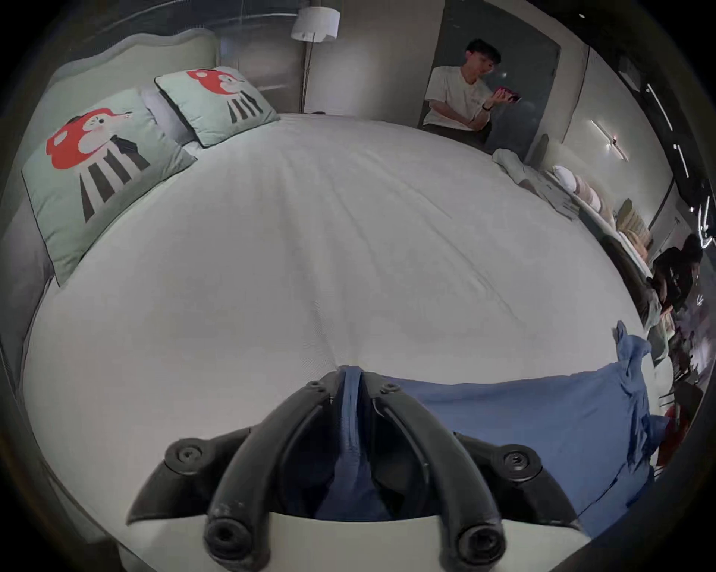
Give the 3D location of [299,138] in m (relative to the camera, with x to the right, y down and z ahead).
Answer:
(-0.158, -0.394, 0.465)

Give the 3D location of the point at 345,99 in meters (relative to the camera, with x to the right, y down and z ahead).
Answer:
(-0.140, -2.036, 1.719)

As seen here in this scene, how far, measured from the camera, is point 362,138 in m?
0.510

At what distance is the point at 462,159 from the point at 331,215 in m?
0.570

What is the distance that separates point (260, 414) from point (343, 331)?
0.275 ft

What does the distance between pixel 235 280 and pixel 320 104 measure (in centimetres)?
260.6

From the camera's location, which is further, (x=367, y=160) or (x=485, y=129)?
(x=485, y=129)

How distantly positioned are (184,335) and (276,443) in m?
0.142

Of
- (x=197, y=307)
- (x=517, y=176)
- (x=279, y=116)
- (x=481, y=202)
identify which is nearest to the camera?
(x=197, y=307)

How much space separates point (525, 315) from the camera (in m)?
0.186

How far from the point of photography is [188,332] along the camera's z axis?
13.5 cm

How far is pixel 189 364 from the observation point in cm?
12.0

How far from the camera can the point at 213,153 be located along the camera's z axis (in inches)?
15.33

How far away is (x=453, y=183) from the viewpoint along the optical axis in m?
0.374

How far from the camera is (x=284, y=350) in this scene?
0.141 meters

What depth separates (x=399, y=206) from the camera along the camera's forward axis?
274 millimetres

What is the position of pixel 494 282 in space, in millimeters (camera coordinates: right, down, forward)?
(153, -3, 209)

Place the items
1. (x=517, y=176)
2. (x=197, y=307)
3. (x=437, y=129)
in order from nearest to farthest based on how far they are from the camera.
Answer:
(x=197, y=307) → (x=517, y=176) → (x=437, y=129)

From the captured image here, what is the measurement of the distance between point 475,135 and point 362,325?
1471 mm

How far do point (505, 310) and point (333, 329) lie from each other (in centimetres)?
17.4

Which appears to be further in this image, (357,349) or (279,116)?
(279,116)

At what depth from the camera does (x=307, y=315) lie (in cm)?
16.0

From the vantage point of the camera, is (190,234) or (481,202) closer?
(190,234)
